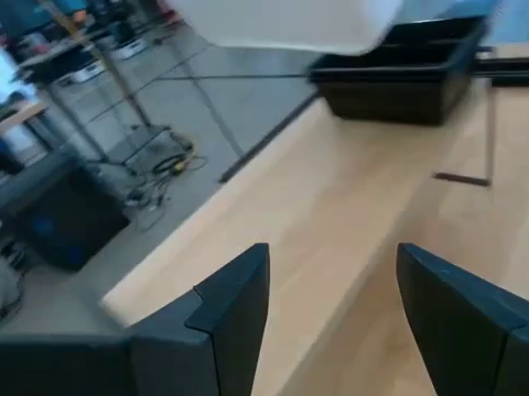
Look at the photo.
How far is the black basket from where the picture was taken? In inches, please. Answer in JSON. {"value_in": 12.7}
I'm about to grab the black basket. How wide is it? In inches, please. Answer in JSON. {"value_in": 6.2}
